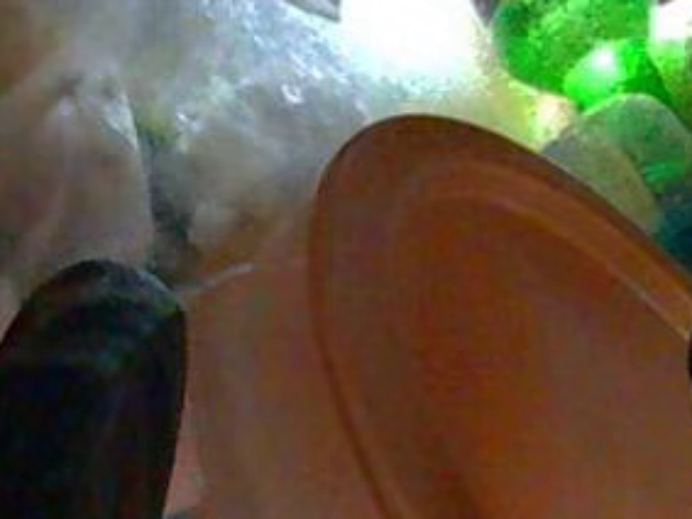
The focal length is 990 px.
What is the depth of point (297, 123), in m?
0.419
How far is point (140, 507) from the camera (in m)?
0.085
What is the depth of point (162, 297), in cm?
9.4
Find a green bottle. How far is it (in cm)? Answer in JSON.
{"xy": [570, 28], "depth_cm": 39.4}
